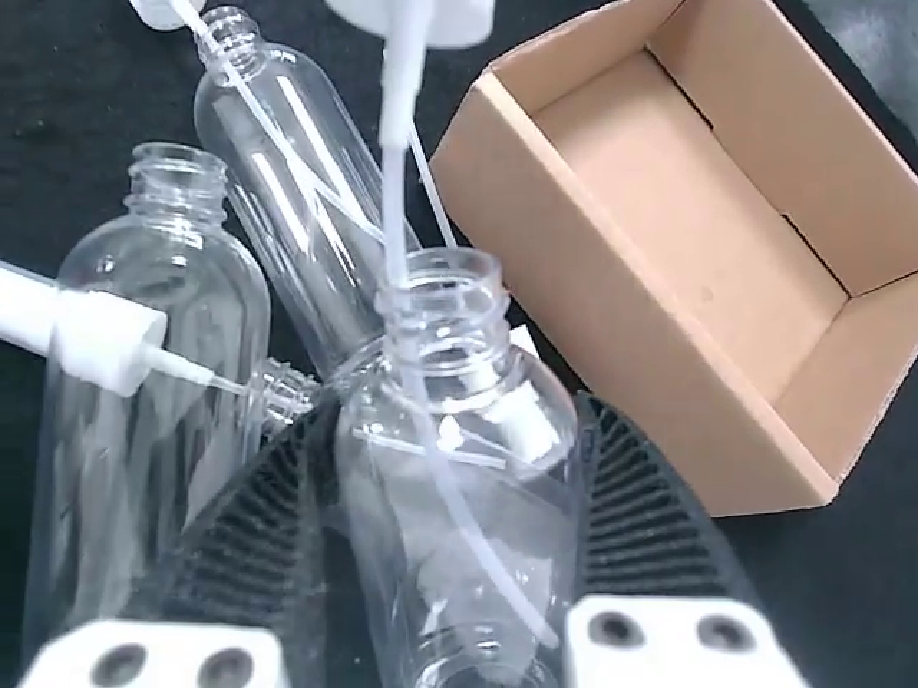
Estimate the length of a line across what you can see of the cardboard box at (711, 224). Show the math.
Real size: about 15.7 cm
Opposite edges: (551, 30), (877, 424)
Size in the image = sqrt((877 - 551)^2 + (424 - 30)^2) = 511 px
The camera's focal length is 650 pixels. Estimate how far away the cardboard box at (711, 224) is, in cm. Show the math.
Depth = focal length * real size / size in the image = 650 * 15.7 / 511 = 20.0 cm
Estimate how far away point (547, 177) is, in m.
0.18
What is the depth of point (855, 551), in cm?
24.2
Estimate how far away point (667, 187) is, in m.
0.27
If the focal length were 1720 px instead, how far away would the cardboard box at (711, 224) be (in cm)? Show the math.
Depth = focal length * real size / size in the image = 1720 * 15.7 / 511 = 52.8 cm
